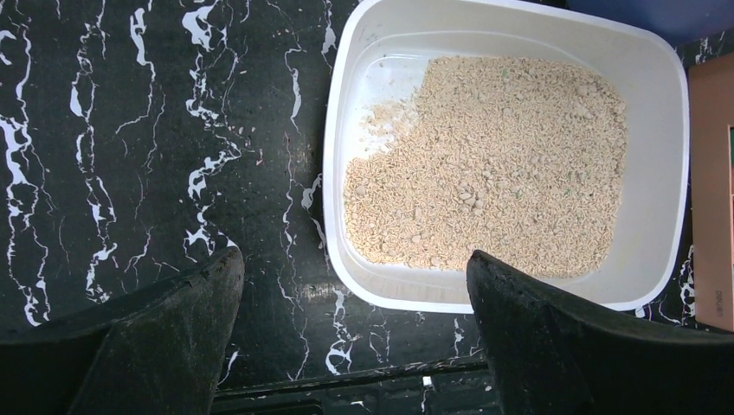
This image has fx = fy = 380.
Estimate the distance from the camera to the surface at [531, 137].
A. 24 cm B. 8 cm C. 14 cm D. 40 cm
D. 40 cm
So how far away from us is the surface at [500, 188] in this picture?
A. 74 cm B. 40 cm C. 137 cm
B. 40 cm
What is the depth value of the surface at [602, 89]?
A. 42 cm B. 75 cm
A. 42 cm
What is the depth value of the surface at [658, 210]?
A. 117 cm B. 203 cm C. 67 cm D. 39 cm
D. 39 cm
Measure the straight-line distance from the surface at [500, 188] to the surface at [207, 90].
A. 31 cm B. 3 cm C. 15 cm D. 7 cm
A. 31 cm
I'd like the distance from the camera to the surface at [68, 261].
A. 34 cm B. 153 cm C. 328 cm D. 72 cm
A. 34 cm
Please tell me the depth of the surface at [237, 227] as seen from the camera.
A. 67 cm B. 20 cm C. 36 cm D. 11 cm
C. 36 cm
